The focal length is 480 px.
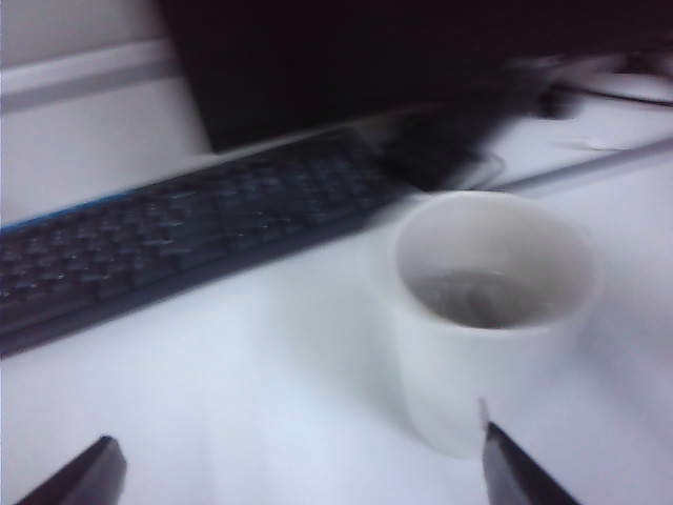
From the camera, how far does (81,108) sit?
0.471 m

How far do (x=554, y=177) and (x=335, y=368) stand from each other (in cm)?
26.1

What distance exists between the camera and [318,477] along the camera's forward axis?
260mm

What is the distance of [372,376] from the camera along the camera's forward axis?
0.301 m

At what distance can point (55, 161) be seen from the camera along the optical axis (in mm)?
493

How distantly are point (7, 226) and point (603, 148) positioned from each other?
0.534 m

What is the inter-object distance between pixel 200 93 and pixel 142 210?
134mm

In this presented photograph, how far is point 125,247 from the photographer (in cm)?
37.3

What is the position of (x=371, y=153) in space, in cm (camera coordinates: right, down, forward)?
(2.4, -9.1, 43.3)

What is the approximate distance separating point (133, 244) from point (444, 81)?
275mm

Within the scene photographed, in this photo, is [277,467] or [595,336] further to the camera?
[595,336]

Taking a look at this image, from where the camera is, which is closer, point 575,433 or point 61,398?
point 575,433

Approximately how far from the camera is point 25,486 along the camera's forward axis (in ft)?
0.891

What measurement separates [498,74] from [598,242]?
6.05 inches

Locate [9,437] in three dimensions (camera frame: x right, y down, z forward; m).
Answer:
(-0.208, 0.114, 0.295)

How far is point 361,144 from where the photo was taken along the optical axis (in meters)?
0.443

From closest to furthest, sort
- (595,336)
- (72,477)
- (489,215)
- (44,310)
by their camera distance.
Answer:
(72,477) < (489,215) < (595,336) < (44,310)

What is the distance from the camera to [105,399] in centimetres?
30.8

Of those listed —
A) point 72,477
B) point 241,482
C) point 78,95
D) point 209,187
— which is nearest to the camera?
point 72,477

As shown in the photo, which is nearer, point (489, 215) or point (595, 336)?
point (489, 215)

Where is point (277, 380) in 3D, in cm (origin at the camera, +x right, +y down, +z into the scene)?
(-4.4, 8.1, 30.5)

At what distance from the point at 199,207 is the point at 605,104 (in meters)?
0.420

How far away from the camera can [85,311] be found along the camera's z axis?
33.6 cm
